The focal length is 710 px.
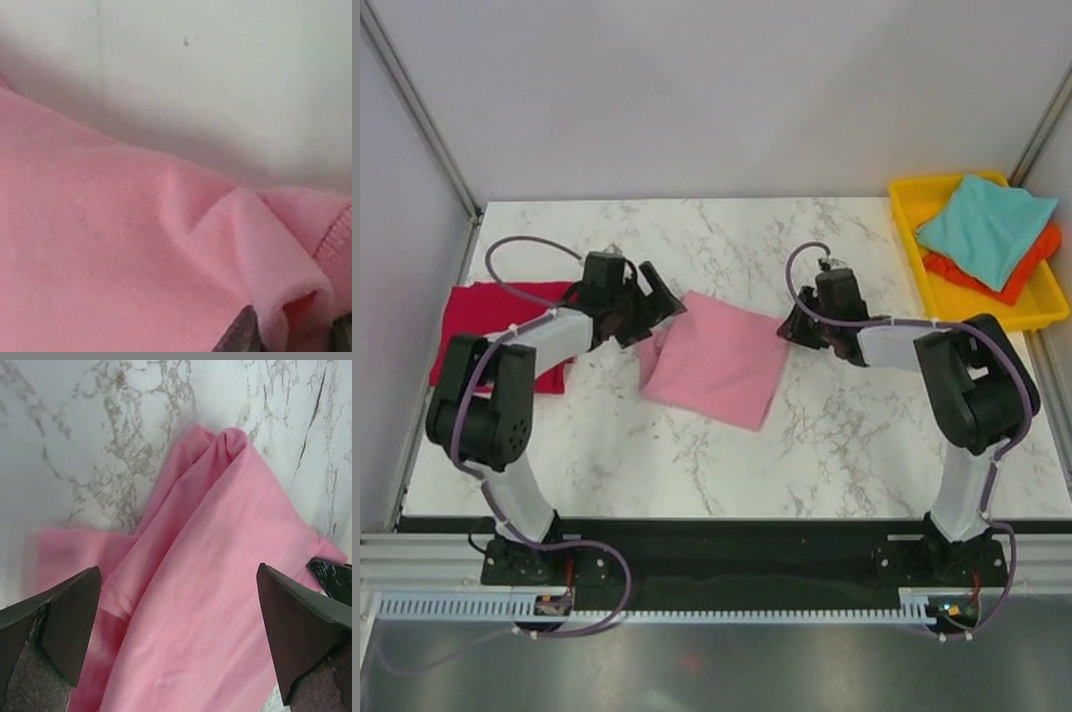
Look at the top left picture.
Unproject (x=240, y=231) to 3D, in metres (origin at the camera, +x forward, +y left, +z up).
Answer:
(0.141, -0.013, -0.011)

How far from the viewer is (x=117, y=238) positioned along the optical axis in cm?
16.2

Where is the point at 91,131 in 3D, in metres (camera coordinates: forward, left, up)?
(0.177, 0.019, 0.010)

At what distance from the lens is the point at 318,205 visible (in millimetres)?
137

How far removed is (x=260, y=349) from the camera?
0.389 feet

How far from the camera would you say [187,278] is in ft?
0.507

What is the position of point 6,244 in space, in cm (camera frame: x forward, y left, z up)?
(17.9, 4.0, -1.7)

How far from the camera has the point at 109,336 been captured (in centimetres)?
16.7

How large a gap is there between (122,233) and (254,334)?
48 mm

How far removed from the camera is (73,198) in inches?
6.59

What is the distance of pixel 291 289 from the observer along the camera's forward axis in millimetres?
127

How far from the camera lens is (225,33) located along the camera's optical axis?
162 mm

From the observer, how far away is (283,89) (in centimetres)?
15.3
